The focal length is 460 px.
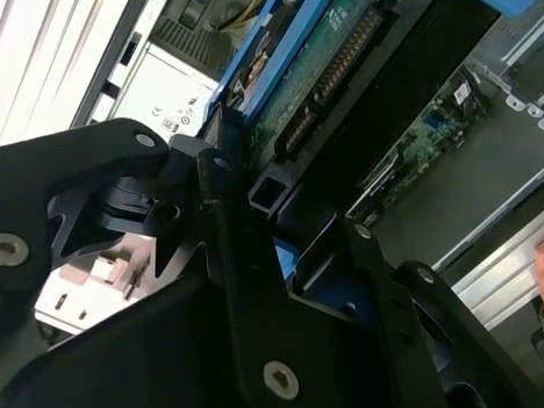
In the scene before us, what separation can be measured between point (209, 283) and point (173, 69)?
0.278 metres

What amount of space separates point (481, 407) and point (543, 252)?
0.614 metres

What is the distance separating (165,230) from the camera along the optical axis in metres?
0.115

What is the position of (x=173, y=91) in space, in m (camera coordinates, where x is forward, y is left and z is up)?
(0.341, 0.075, 0.086)

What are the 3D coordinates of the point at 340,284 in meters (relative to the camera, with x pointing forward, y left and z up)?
(0.118, -0.017, -0.020)

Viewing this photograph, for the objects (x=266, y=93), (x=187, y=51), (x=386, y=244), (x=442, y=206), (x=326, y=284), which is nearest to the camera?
(x=326, y=284)

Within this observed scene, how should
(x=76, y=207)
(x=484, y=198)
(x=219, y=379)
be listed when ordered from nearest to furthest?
(x=219, y=379) < (x=76, y=207) < (x=484, y=198)

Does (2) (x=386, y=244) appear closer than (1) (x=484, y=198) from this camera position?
No

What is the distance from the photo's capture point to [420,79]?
0.115 meters

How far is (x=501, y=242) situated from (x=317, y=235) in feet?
1.070

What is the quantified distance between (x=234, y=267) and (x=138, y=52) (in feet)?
0.899

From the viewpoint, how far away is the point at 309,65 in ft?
0.431

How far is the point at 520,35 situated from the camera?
35.2 cm

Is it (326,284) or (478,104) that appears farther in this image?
(478,104)

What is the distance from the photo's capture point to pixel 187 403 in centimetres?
6.5

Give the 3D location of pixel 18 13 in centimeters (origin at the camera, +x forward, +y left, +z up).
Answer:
(45.2, 26.6, 20.0)

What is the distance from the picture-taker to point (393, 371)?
3.26 inches

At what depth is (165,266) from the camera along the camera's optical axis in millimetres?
109

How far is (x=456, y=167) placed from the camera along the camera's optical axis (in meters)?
0.500

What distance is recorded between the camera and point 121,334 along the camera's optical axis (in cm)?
6.8

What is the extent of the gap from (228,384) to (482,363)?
2.63 inches

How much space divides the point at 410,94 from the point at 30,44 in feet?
1.583

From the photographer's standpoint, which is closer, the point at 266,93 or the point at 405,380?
the point at 405,380
